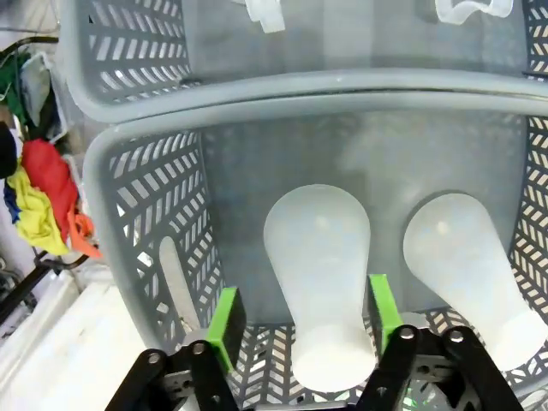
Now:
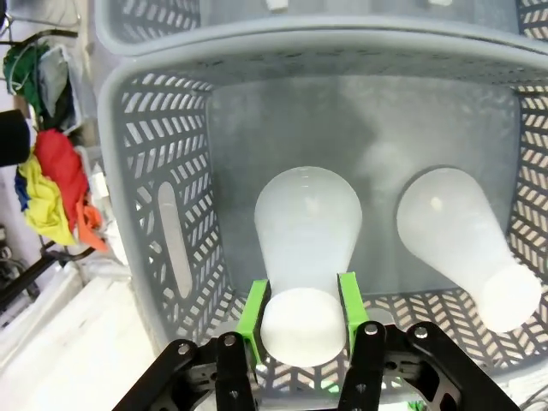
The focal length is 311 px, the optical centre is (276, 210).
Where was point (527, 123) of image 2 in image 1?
[533, 143]
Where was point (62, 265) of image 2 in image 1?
[57, 274]
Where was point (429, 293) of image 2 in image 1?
[434, 311]
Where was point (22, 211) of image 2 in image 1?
[13, 223]
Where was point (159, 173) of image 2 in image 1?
[158, 230]
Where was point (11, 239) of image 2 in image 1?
[4, 250]
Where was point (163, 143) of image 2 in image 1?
[158, 196]
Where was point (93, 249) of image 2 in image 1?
[87, 256]
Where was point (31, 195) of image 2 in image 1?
[21, 207]
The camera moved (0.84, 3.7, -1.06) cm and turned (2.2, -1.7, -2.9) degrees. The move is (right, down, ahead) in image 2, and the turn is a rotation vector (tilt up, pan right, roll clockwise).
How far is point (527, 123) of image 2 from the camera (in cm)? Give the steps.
In image 1: (533, 143)
Lens distortion: too large to triangulate
Estimated depth ≈ 20.3 cm
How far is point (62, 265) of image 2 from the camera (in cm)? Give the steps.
In image 1: (57, 274)
Lens distortion: too large to triangulate
Estimated depth ≈ 145.7 cm
